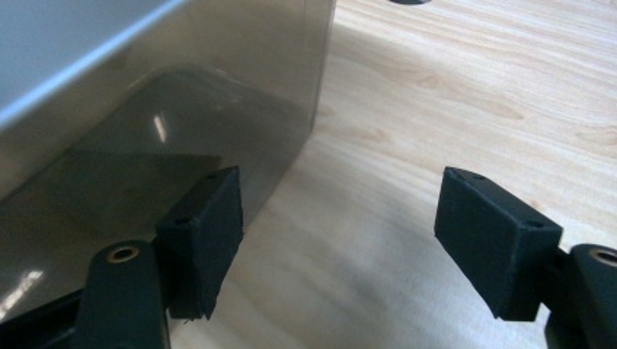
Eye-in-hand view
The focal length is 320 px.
200 millimeters: is pixel (x=296, y=240) farther than that from the camera?
A. Yes B. No

B

Measure the straight-line distance from pixel (x=296, y=240) to pixel (x=342, y=323).
A. 40 millimeters B. 28 millimeters

A

does the camera sit more than 200 millimeters from pixel (x=342, y=323)
A. Yes B. No

B

Is pixel (x=367, y=157) at less than 250 millimeters from the camera?
A. No B. Yes

B

How far off is pixel (x=201, y=291) from whoever took this picture?
A. 11 millimeters B. 37 millimeters C. 70 millimeters D. 20 millimeters

C

What is the distance between the camera and pixel (x=489, y=277)?
A. 134 millimeters B. 77 millimeters

B

